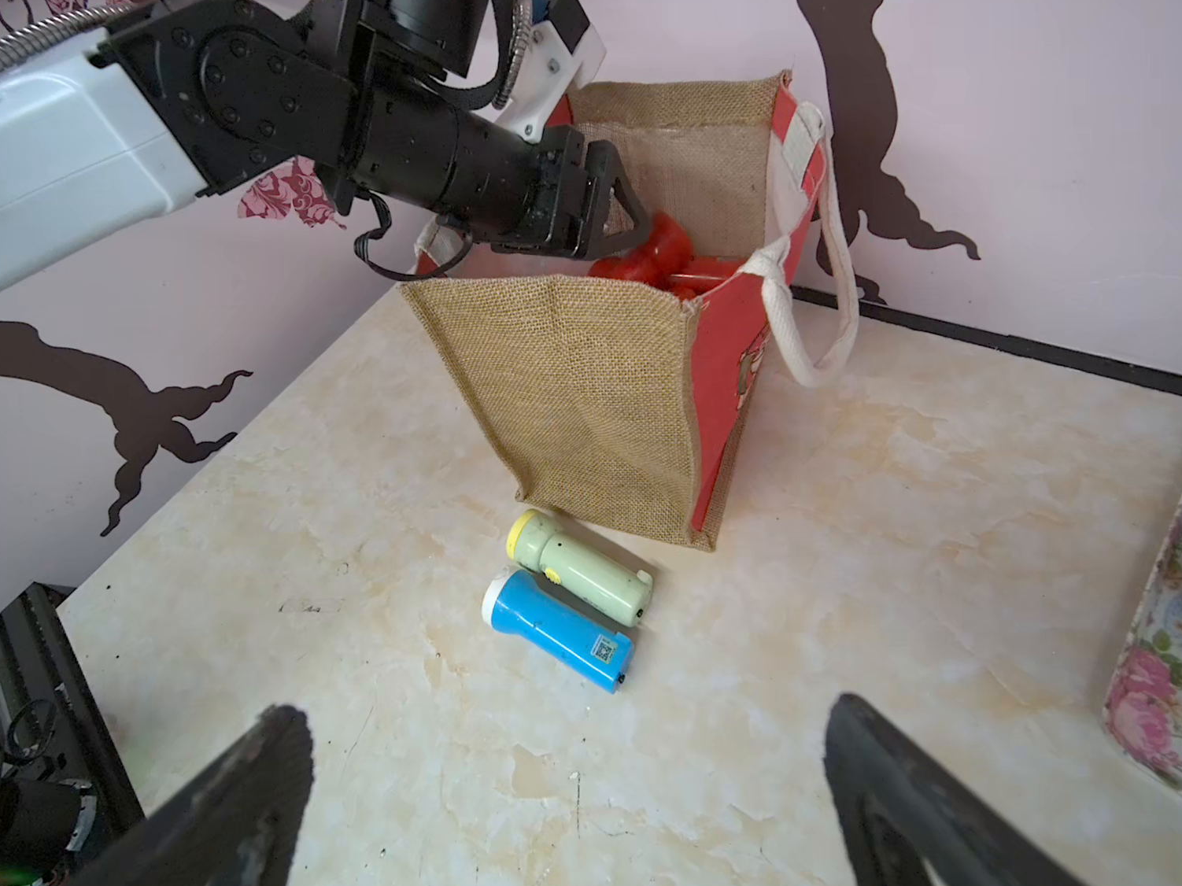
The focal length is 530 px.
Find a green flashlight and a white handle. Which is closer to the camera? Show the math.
Green flashlight: at (541, 546), depth: about 43.2 cm
White handle: at (767, 264), depth: about 26.2 cm
Compare the depths: 26.2 < 43.2
Closer: white handle
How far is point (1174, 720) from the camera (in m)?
0.30
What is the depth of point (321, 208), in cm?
73.4
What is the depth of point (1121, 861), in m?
0.28
